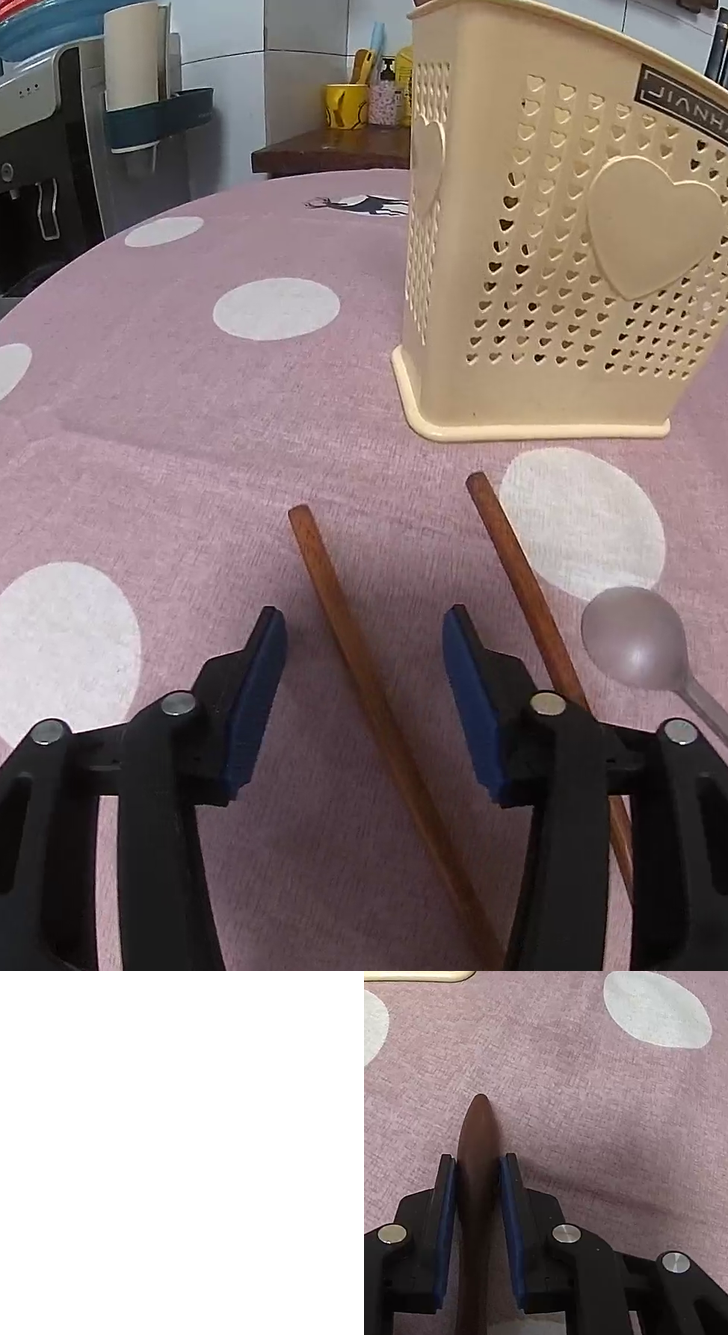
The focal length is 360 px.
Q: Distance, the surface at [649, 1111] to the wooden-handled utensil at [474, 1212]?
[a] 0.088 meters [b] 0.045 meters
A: [a] 0.088 meters
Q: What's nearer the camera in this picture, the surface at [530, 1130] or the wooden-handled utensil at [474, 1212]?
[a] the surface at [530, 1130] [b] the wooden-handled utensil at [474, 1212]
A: [b] the wooden-handled utensil at [474, 1212]
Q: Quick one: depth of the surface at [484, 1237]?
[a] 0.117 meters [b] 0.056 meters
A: [a] 0.117 meters
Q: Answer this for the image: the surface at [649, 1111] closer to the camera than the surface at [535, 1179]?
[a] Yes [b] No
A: [b] No
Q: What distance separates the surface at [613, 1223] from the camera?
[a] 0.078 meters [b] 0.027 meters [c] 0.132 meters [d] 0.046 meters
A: [c] 0.132 meters
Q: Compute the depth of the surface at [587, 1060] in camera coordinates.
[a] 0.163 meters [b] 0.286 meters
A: [a] 0.163 meters
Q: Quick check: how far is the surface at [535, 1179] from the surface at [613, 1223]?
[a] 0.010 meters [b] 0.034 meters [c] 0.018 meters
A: [b] 0.034 meters
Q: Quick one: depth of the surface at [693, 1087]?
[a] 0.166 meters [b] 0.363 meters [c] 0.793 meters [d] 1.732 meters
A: [a] 0.166 meters
